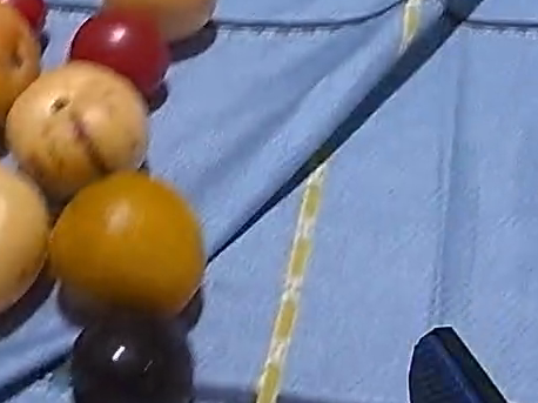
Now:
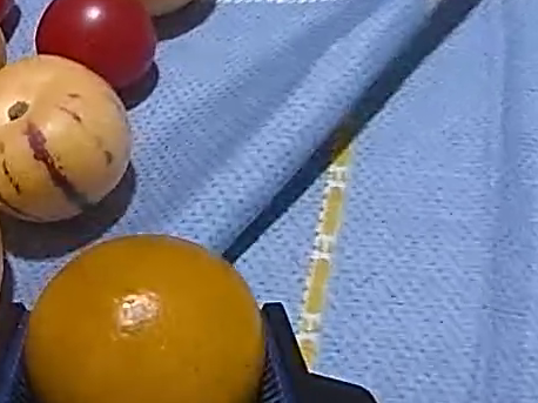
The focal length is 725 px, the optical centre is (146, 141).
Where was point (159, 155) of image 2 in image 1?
[168, 157]
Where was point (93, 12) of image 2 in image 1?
[118, 34]
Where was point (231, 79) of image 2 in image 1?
[230, 96]
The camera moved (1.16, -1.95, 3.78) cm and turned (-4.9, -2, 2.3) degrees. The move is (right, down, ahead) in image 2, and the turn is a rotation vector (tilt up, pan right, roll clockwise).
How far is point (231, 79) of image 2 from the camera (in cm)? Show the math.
Match in image 1: (230, 96)
Lens distortion: small
Corrected for the turn = (230, 96) rotated by (4.9, 2, -2.3) degrees = (254, 29)
Disparity in y = 29 - 79 = -50 px
Pixels from centre = 29 - 141 = -112 px
Depth = (focal length × move down - pixels from centre × move ahead) / disparity = (725 × (-1.95) - (-112) × 3.78) / (-50) = (-1413.75 - (-423.36)) / (-50) = -990.39 / (-50) = 19.8 cm
